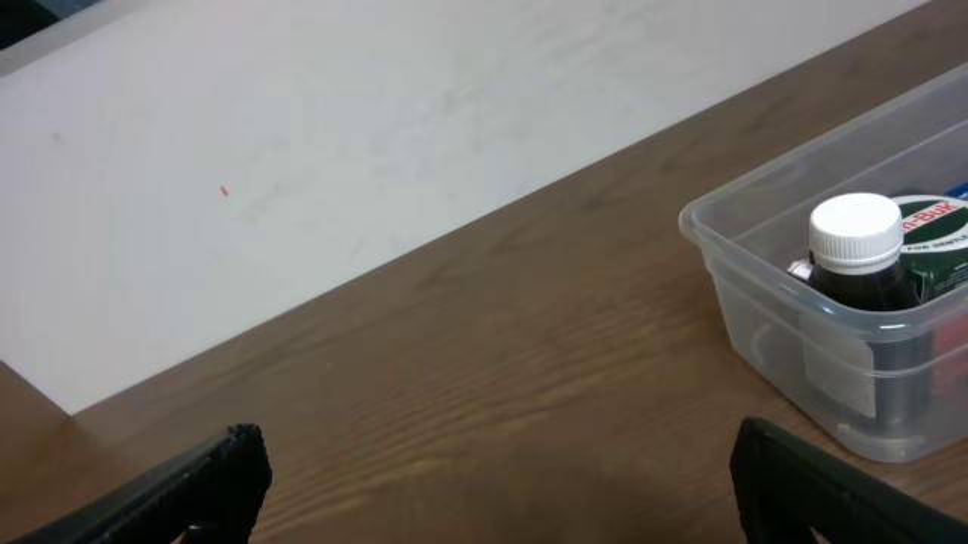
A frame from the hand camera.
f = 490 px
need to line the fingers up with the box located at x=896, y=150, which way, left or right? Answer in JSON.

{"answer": "right"}

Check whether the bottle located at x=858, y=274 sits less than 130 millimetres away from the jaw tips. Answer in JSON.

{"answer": false}

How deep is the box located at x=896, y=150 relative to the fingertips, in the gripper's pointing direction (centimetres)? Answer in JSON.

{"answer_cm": 22.3}

